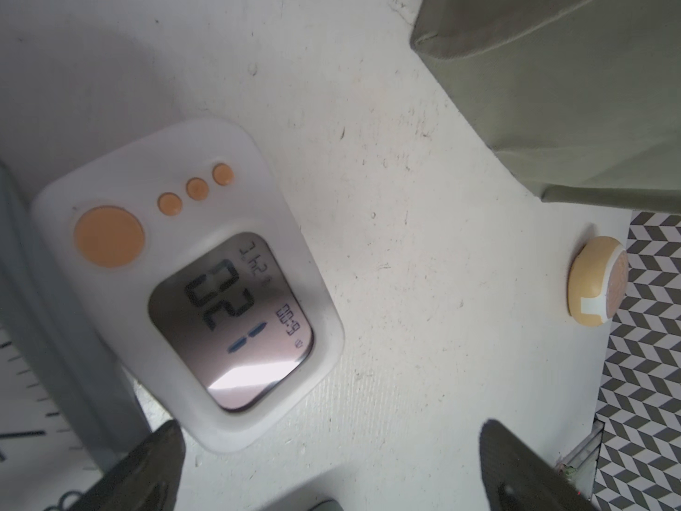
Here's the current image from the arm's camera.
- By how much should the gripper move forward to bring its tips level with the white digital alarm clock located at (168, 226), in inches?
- 1.0 inches
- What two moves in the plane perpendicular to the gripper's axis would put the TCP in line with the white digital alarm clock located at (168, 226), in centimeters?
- left by 4.2 centimeters, up by 4.9 centimeters
